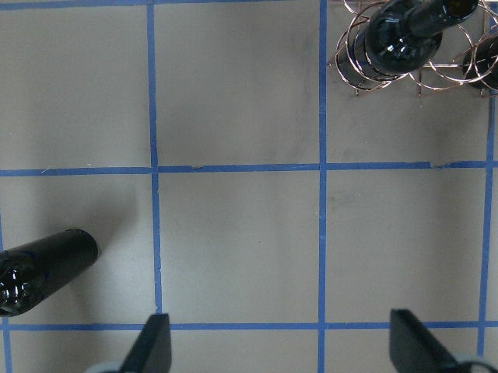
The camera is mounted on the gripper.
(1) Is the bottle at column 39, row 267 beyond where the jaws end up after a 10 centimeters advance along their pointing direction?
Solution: Yes.
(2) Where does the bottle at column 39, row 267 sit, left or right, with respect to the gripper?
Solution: Left.
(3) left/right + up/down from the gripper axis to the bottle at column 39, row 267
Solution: Left 24.9 centimeters / down 5.5 centimeters.
